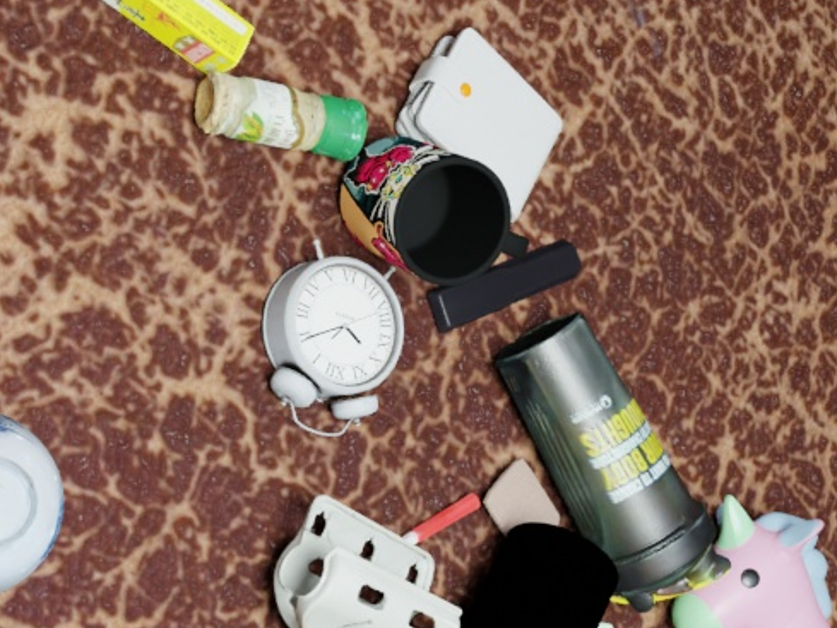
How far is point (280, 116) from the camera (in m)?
1.001
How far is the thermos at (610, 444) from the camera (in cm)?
114.6
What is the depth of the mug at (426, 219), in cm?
104.4
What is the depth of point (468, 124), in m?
1.092
